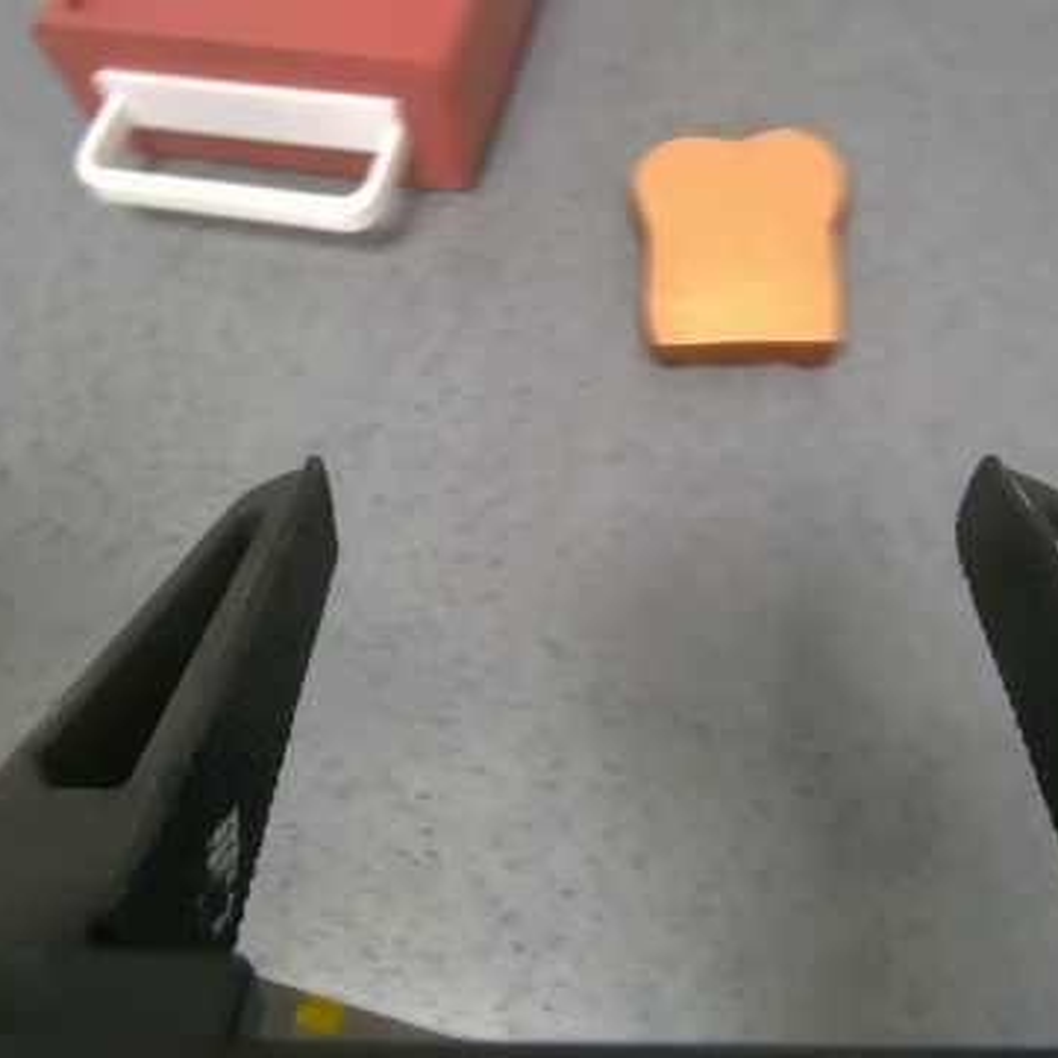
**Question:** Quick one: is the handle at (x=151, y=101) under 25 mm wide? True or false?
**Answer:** false

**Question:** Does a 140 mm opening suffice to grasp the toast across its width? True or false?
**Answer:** true

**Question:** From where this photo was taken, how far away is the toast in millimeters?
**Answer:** about 423 mm

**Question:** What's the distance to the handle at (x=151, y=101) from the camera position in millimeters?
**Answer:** about 446 mm

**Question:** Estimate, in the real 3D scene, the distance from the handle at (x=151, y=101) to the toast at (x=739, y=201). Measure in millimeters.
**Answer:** about 279 mm

